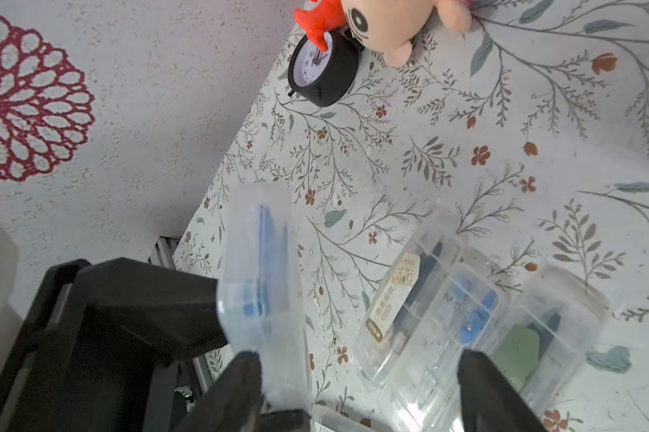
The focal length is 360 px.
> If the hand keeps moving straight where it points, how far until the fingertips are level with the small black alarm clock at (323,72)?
Approx. 35.7 cm
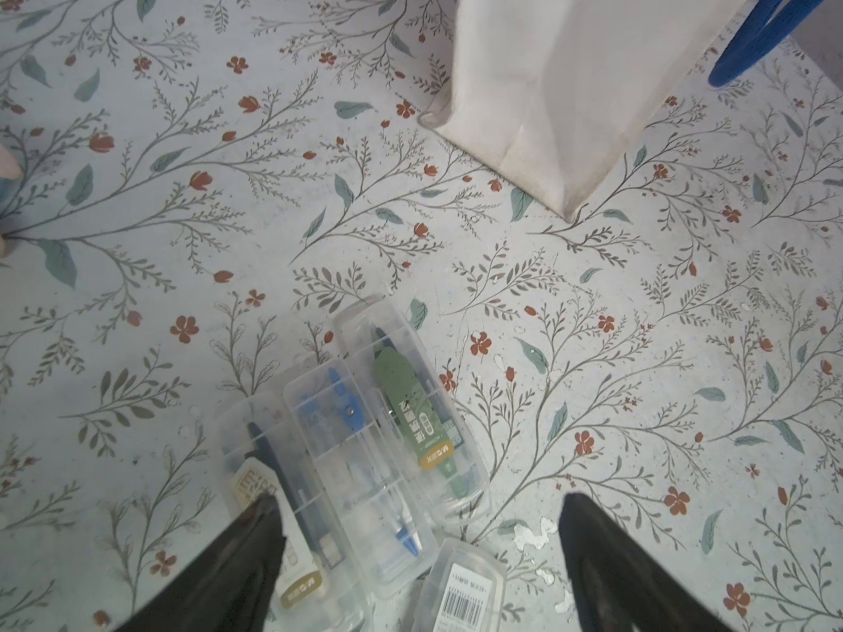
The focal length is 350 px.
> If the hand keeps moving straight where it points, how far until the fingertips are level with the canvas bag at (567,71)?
Approx. 19.3 cm
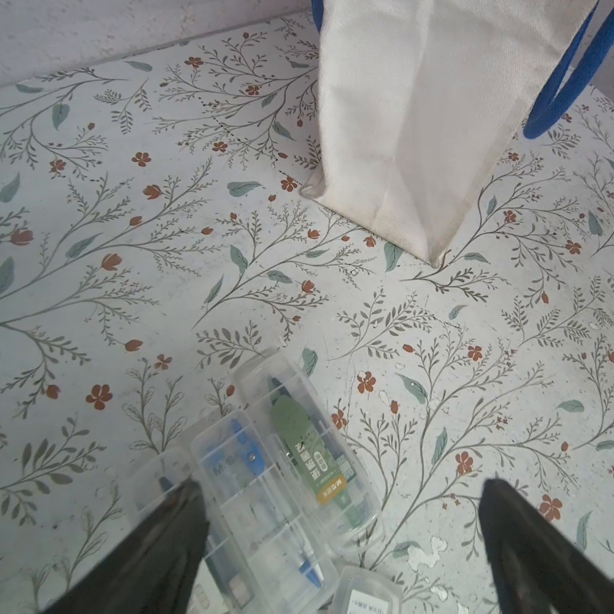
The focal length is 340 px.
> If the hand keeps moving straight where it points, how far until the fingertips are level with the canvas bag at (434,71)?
Approx. 18.8 cm
